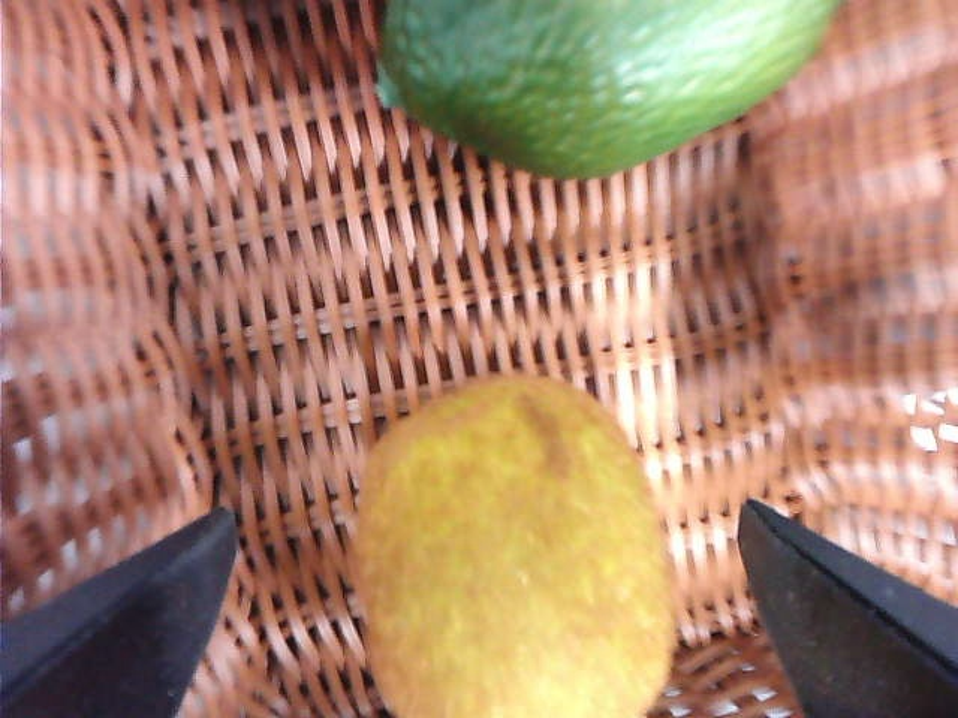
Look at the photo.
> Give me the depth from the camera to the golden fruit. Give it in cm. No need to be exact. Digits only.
11
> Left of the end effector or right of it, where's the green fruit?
right
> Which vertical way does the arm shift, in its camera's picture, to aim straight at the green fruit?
up
